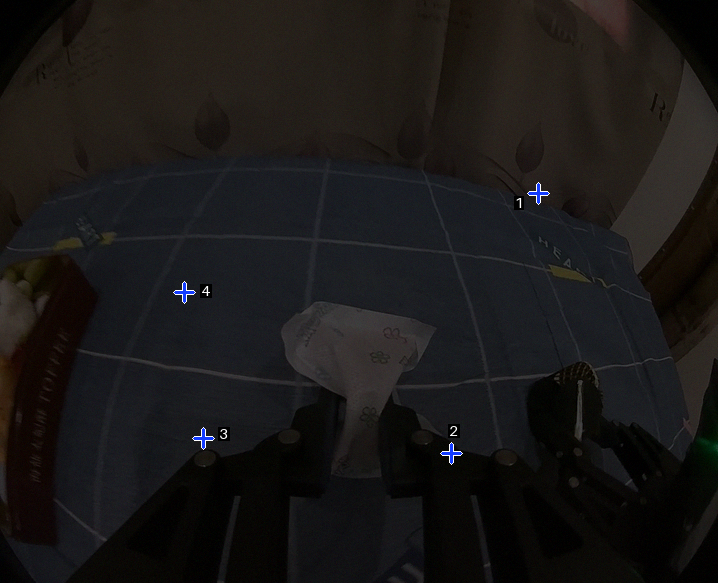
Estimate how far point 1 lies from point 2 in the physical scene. 45.5 cm
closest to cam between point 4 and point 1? point 4
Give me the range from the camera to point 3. 12.3 cm
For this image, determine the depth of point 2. 7.0 cm
